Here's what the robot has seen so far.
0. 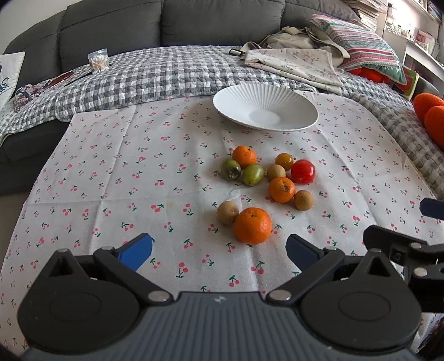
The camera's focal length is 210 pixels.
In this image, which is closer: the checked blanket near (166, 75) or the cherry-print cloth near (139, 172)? The cherry-print cloth is nearer the lens.
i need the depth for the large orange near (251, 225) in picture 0 About 21.1 cm.
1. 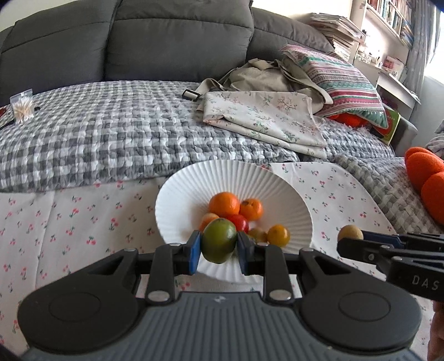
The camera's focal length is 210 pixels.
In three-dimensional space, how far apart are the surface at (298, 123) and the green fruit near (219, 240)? My estimate is 46.4 cm.
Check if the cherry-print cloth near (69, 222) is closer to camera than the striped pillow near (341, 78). yes
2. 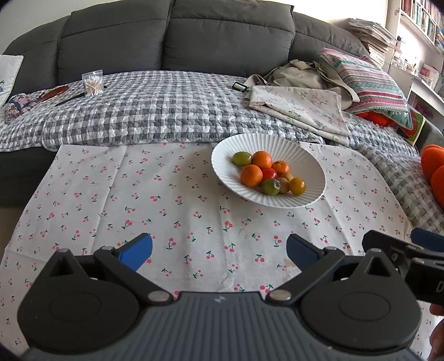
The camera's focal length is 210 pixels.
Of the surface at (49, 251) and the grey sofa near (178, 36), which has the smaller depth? It's the surface at (49, 251).
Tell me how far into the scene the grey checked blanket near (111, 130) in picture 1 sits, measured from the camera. Looks like 33.2 cm.
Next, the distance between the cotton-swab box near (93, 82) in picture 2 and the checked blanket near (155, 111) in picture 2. About 28.7 cm.
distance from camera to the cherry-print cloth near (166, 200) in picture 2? That's 33.2 cm.
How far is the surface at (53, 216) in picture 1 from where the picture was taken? It's 24.5 cm away.
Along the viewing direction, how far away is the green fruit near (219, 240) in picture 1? I'd say 13.6 cm.
